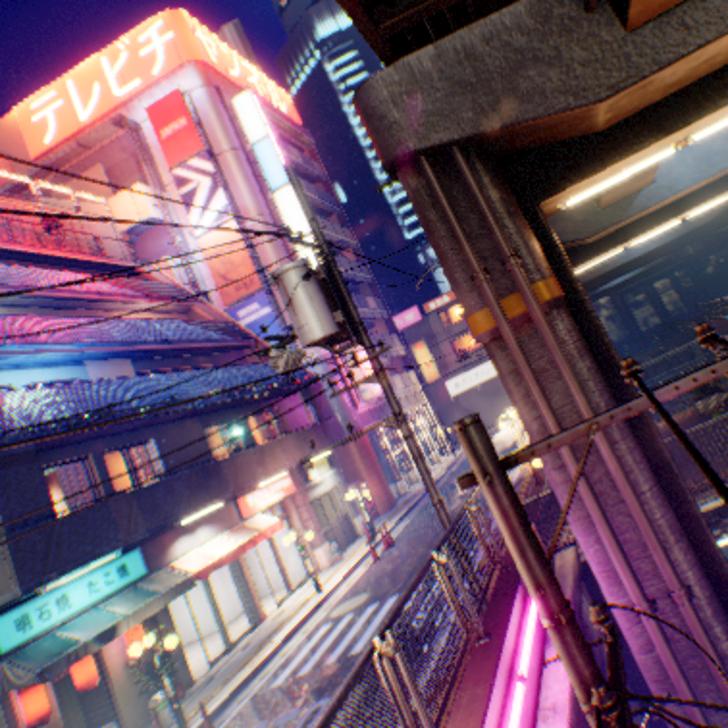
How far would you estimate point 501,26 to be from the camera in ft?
28.6

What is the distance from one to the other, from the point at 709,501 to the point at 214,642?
692 inches

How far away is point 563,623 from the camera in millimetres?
4210

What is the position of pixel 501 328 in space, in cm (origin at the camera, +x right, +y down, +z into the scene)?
(214, -58, 931)

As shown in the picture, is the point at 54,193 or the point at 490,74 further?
the point at 54,193

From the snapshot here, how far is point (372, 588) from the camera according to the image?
2046 cm

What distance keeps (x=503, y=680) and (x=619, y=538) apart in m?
2.79

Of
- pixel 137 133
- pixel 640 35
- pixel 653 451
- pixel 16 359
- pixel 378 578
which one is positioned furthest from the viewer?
pixel 137 133

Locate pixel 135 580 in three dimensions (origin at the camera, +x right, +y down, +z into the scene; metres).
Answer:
(-5.81, 5.43, 17.95)

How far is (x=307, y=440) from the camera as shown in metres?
27.1

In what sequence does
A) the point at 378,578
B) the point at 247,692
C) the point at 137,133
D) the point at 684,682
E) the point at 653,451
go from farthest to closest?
the point at 137,133 > the point at 378,578 > the point at 247,692 > the point at 653,451 > the point at 684,682

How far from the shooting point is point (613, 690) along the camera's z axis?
3725mm

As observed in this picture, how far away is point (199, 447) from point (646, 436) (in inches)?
658

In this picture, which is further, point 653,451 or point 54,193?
point 54,193

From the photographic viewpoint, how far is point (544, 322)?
9.08m

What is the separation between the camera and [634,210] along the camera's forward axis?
68.3 feet

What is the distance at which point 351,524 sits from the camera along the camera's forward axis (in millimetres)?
29999

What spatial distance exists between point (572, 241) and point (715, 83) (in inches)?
507

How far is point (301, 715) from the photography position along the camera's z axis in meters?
13.5

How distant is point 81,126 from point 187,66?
811 centimetres

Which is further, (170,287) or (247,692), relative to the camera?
(170,287)

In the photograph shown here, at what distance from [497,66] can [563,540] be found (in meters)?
9.56

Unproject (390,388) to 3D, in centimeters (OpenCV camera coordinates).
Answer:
(57, 40, 1255)
